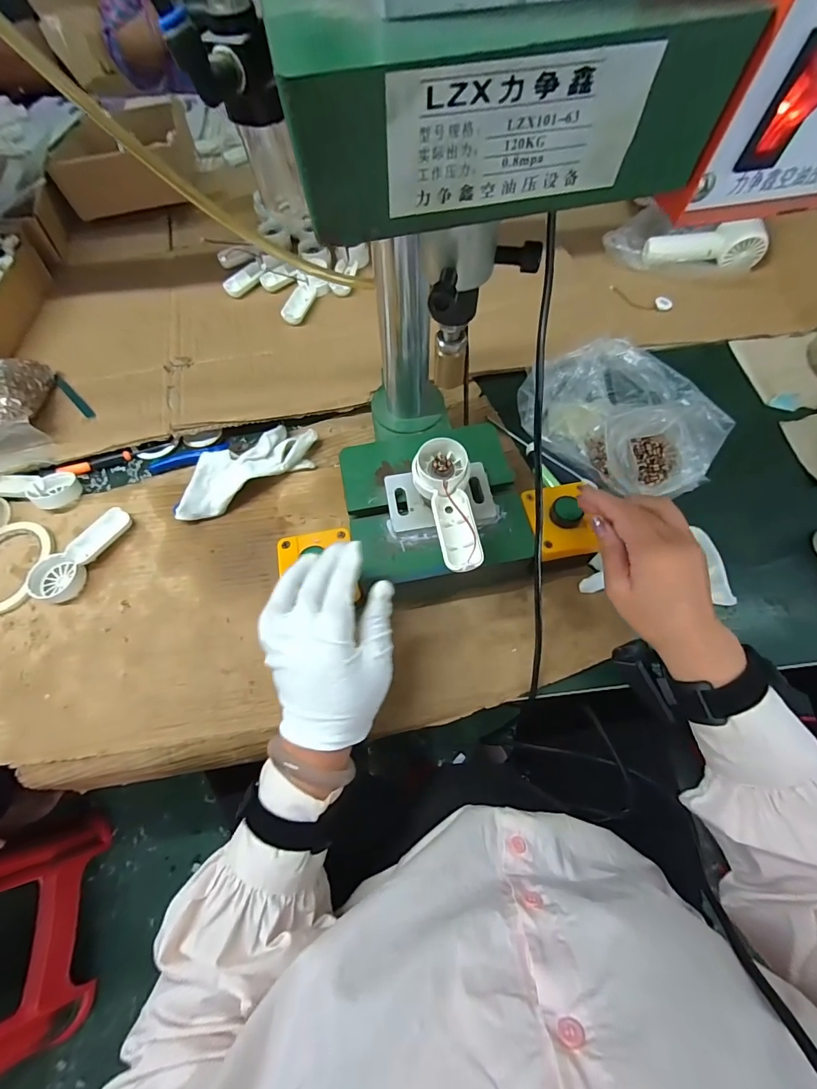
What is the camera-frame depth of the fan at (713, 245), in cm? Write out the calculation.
Opposite edges: (642, 258), (769, 242)
Actual size across the line of sight ≈ 18.0 cm
Size in pixels = √((769 − 642)² + (258 − 242)²) = 128 px
Focal length ≈ 430 px
Depth = focal length × actual size / size in pixels = 430 × 18.0 / 128 = 60.5 cm
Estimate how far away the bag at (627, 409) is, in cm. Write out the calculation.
Opposite edges: (544, 367), (711, 465)
Actual size across the line of sight ≈ 21.2 cm
Size in pixels = √((711 − 544)² + (465 − 367)²) = 194 px
Depth = focal length × actual size / size in pixels = 430 × 21.2 / 194 = 47.0 cm
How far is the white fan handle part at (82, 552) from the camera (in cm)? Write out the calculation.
Opposite edges: (29, 595), (132, 520)
Actual size across the line of sight ≈ 13.2 cm
Size in pixels = √((132 − 29)² + (595 − 520)²) = 127 px
Depth = focal length × actual size / size in pixels = 430 × 13.2 / 127 = 44.7 cm
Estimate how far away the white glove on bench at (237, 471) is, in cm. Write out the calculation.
Opposite edges: (174, 510), (317, 435)
Actual size across the line of sight ≈ 17.8 cm
Size in pixels = √((317 − 174)² + (510 − 435)²) = 161 px
Depth = focal length × actual size / size in pixels = 430 × 17.8 / 161 = 47.5 cm
